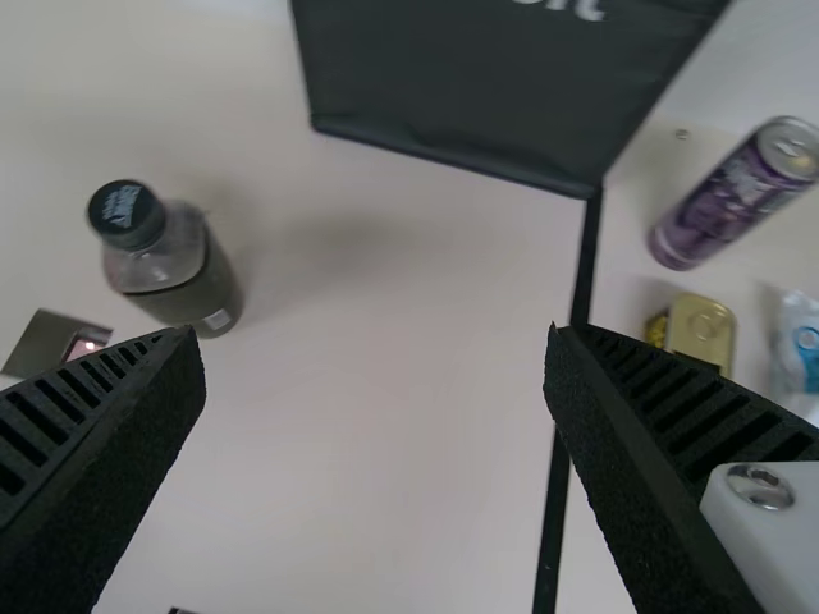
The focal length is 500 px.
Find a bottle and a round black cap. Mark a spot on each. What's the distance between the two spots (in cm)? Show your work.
Bottle: pixel (166, 262), depth: about 30.8 cm
Round black cap: pixel (126, 214), depth: about 27.9 cm
Offset in the image plane: about 2.6 cm
Depth offset = 30.8 - 27.9 = 2.9 cm
Distance = sqrt(offset in the image plane^2 + depth offset^2) = sqrt(2.6^2 + 2.9^2) = 3.9 cm
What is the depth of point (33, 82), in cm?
50.3
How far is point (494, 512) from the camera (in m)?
0.392
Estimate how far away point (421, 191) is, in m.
0.489
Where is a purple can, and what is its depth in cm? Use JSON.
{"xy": [772, 169], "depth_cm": 34.7}
